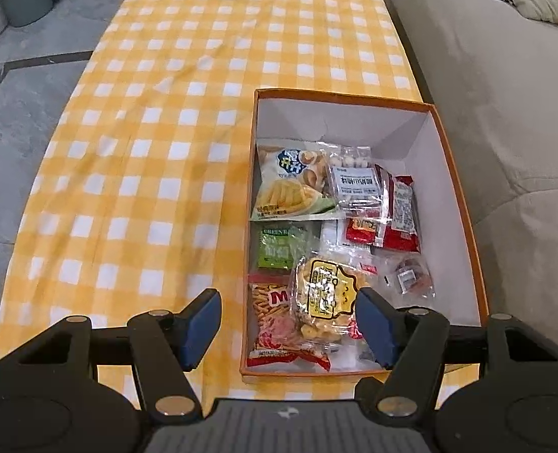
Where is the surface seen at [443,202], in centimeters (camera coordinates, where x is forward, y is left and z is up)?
(37.5, -17.6, 2.4)

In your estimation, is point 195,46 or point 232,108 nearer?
point 232,108

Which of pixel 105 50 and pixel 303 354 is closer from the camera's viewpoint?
pixel 303 354

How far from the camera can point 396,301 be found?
1.193 ft

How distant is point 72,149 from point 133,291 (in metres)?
0.238

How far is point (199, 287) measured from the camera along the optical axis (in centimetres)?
39.7

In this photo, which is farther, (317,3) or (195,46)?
(317,3)

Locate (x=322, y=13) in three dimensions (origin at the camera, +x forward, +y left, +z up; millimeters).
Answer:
(654, -84, 419)

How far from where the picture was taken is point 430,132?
0.405m

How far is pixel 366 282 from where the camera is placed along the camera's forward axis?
14.21 inches

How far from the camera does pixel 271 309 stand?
14.07 inches

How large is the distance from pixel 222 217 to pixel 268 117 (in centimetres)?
12.8

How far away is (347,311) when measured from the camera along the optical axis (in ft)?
1.117

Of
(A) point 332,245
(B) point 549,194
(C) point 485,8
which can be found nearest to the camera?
(A) point 332,245

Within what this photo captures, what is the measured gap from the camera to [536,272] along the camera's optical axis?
1.606ft

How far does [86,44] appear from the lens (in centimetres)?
117.5

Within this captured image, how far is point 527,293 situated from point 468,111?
38.5cm

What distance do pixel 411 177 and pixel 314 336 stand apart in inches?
9.52

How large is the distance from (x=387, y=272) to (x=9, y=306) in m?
0.443

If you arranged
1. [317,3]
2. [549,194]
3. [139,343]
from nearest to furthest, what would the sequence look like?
[139,343], [549,194], [317,3]

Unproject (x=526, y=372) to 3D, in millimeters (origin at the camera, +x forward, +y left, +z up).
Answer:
(64, -53, -33)

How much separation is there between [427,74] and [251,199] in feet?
2.147

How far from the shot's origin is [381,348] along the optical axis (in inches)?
4.27
